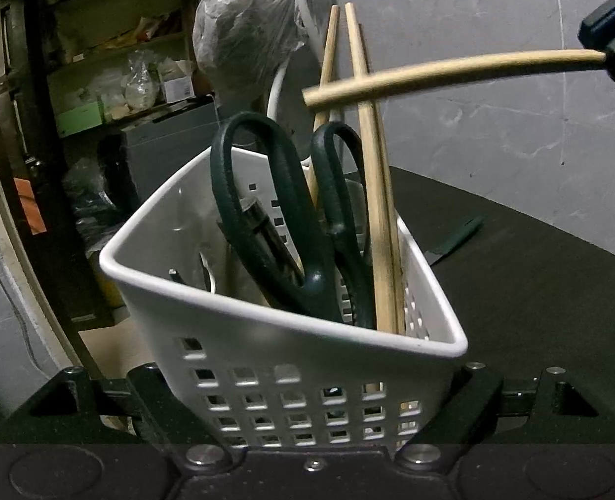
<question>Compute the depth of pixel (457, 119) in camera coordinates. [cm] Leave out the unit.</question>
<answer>52.9</answer>
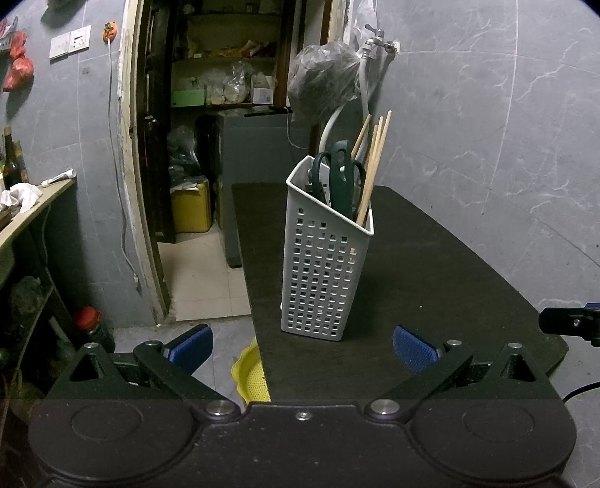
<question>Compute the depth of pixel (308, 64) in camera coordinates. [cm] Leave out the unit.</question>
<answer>66.0</answer>
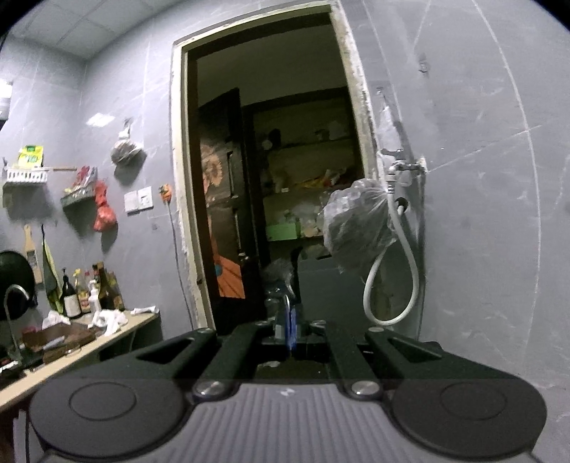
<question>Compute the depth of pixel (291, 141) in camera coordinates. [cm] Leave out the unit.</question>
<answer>213.6</answer>
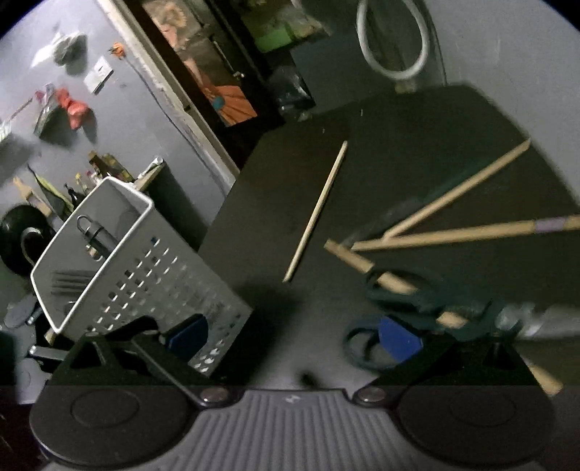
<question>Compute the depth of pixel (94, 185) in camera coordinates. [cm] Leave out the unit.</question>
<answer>102.4</answer>
